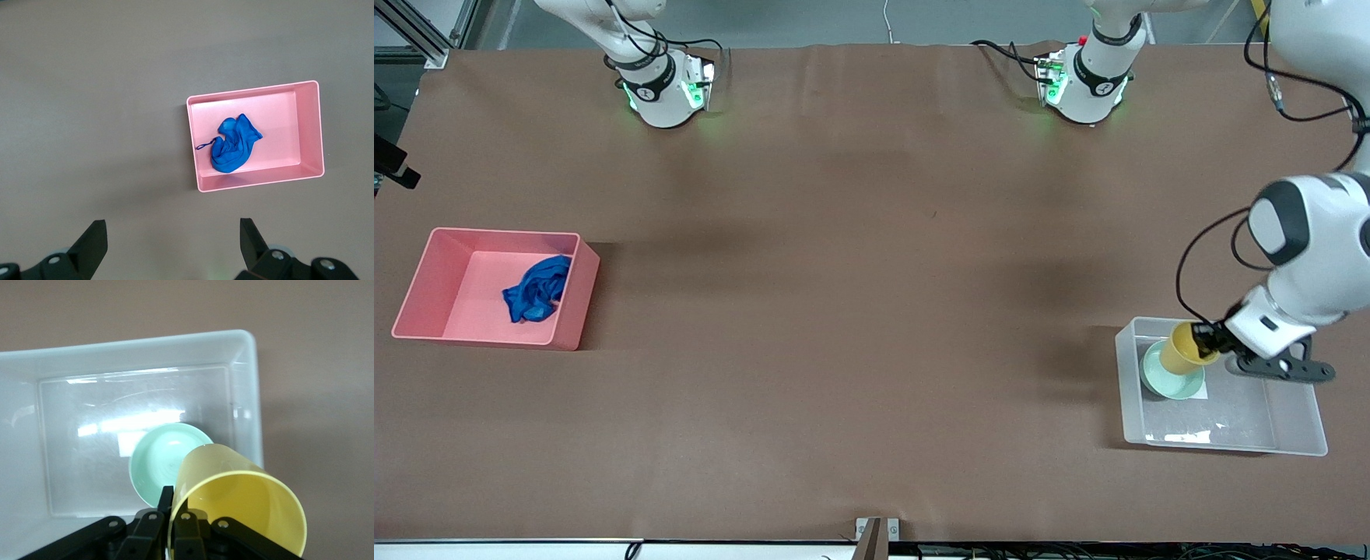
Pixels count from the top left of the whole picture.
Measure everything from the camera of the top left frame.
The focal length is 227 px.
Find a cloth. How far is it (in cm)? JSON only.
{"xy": [234, 146], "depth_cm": 62.8}
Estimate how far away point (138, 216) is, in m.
0.680
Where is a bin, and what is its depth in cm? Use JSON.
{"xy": [309, 134], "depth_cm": 59.3}
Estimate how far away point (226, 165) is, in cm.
63.7
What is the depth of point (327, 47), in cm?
62.1
